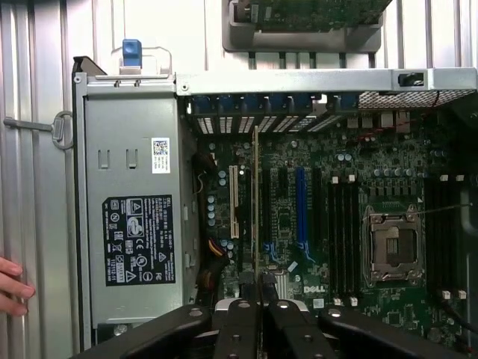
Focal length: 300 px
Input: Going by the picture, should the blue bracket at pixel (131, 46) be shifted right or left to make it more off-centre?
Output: Left
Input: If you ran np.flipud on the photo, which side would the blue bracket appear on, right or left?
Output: Left
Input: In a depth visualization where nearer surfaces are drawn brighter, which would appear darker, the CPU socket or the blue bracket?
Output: The CPU socket
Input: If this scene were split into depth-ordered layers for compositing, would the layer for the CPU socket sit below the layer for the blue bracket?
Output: Yes
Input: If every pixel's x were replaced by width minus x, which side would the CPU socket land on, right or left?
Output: Left
